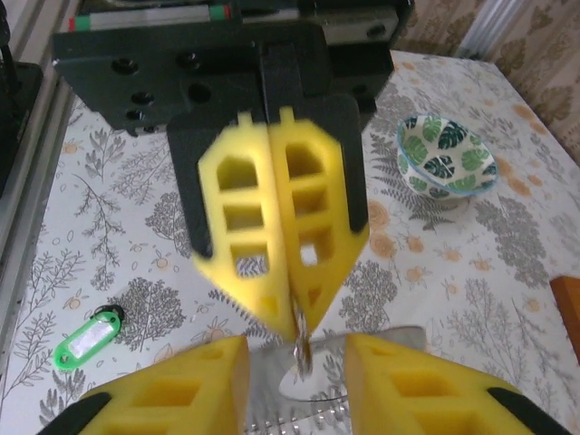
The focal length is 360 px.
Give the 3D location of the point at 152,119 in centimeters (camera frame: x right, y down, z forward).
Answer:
(-4.7, -3.3, 11.7)

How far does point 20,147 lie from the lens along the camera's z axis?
0.35 meters

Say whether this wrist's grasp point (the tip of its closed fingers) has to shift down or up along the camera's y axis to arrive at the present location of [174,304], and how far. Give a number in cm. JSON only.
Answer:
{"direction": "down", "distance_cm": 3.6}

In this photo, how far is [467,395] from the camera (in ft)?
0.20

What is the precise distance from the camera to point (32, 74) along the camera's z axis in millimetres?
393

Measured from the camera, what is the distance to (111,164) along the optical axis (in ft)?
1.18

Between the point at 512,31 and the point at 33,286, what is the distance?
2.763 feet

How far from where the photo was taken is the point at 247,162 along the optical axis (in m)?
0.10

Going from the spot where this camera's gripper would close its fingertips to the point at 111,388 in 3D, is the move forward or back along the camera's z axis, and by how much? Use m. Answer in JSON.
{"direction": "back", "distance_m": 0.027}

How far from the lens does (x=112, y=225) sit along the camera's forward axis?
12.64 inches

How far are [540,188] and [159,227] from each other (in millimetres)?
498

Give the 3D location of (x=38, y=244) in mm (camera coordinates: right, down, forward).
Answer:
(-216, 23, 297)

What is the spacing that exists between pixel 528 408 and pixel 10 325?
0.32m

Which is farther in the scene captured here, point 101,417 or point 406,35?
point 406,35

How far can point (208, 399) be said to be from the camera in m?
0.06

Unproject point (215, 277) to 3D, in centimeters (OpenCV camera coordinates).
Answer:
(-2.1, 1.6, 9.5)

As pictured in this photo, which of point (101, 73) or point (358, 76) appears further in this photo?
point (358, 76)

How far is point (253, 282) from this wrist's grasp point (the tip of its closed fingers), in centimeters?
2.2

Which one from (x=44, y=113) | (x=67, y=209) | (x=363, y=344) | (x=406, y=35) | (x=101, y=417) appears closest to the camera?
(x=101, y=417)

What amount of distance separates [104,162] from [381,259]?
0.30 meters

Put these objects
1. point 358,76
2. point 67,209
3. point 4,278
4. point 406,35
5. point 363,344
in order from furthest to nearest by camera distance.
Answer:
point 406,35, point 67,209, point 4,278, point 358,76, point 363,344

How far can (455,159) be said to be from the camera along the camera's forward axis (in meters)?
0.44

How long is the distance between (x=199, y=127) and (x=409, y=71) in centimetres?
59.9

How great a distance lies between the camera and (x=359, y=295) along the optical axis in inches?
13.09

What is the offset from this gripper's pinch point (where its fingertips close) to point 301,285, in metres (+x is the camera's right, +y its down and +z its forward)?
(0.001, -0.016, 0.006)

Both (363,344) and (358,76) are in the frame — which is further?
(358,76)

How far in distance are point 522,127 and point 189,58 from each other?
2.078ft
